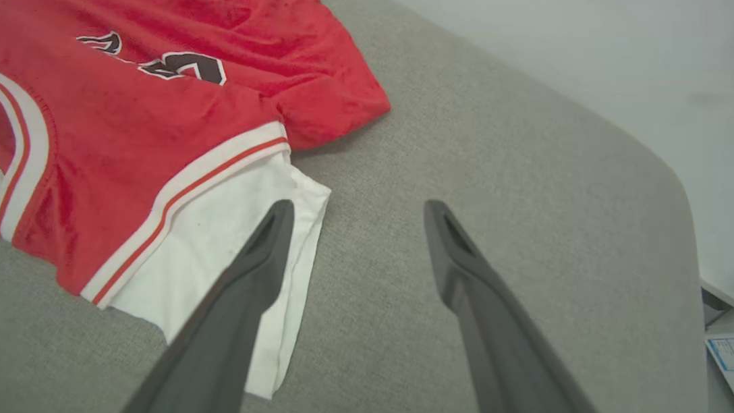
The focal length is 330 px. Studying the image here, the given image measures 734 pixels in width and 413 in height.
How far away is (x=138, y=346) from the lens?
190 mm

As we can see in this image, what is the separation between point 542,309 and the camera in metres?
0.262

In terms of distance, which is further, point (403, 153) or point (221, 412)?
point (403, 153)

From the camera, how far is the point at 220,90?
0.714 feet

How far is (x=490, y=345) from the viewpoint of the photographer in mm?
66

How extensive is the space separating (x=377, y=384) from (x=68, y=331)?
0.189 m

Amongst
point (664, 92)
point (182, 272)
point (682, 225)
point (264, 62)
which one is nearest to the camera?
point (182, 272)

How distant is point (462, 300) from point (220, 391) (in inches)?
2.13

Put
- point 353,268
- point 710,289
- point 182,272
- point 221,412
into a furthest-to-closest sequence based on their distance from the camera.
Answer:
1. point 710,289
2. point 353,268
3. point 182,272
4. point 221,412

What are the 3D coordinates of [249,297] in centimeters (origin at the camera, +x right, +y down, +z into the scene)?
(-2.8, 2.1, 7.7)

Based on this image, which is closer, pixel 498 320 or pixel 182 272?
pixel 498 320

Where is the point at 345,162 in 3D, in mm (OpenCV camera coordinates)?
(-18, -36, 260)

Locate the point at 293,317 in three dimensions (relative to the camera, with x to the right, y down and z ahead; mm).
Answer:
(-47, 70, 211)

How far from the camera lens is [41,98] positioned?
210mm

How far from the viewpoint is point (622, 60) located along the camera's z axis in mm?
476

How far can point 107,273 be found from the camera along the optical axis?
19.1 centimetres

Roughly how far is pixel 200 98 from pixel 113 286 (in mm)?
129

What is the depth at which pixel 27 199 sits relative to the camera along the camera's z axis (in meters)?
0.188

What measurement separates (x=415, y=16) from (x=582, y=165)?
25.7cm

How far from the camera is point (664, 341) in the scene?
28.9 centimetres

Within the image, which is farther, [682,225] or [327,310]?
[682,225]

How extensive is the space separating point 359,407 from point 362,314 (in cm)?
5.5

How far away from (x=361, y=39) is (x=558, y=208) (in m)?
0.253
